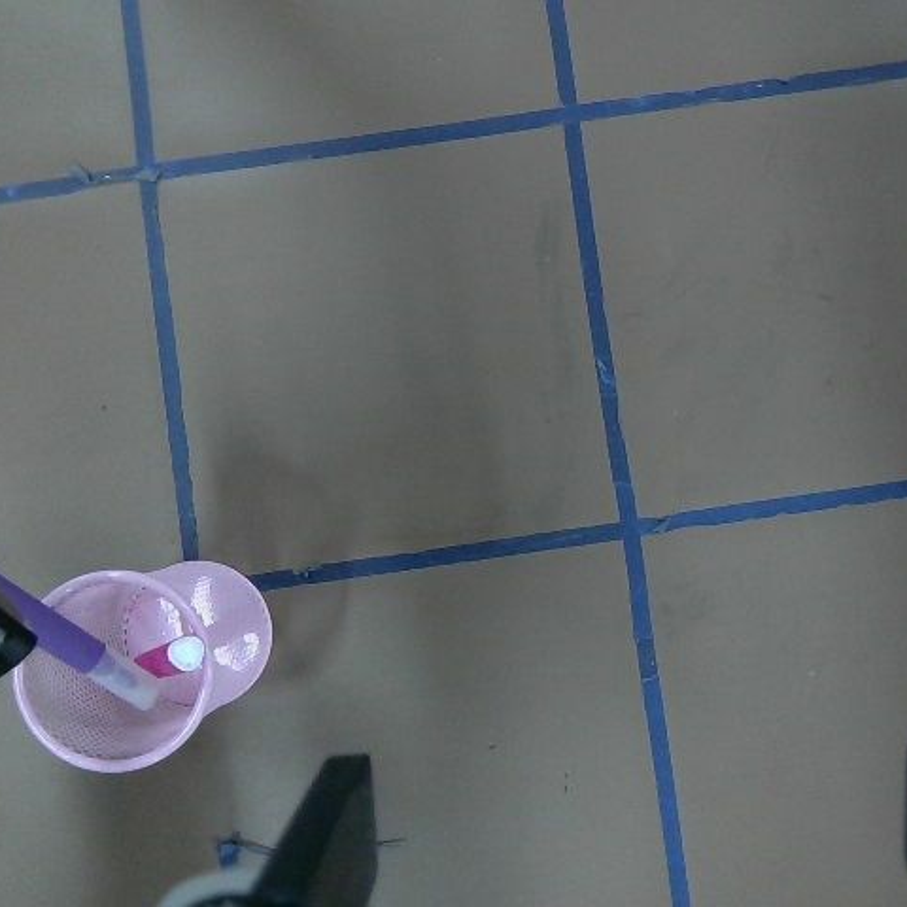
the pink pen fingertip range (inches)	11.2
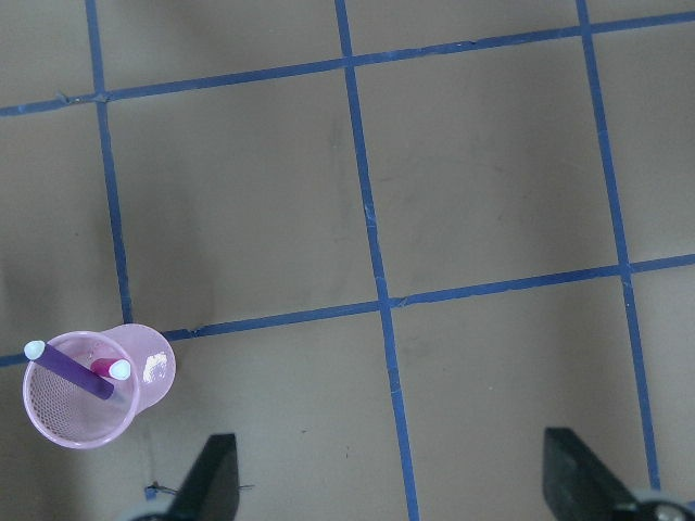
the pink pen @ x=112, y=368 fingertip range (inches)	11.1
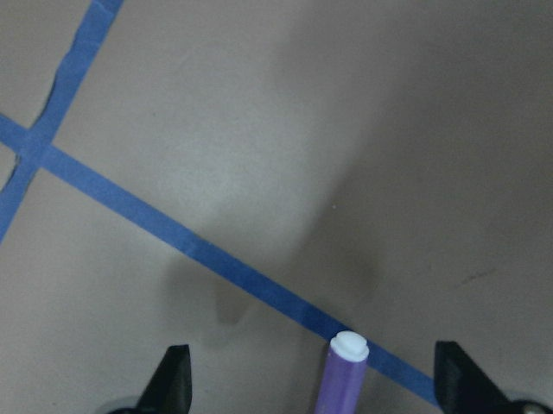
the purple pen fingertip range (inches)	0.6
